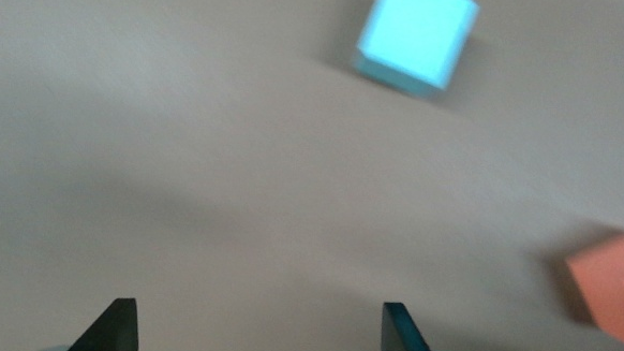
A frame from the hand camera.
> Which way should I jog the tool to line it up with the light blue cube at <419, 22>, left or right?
right
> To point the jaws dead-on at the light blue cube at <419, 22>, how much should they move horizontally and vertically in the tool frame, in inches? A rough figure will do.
right by 4 inches, up by 6 inches
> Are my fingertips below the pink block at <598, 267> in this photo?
yes
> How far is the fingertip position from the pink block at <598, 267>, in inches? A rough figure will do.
approximately 12 inches
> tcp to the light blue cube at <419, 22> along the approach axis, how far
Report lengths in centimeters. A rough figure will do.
approximately 13 centimeters
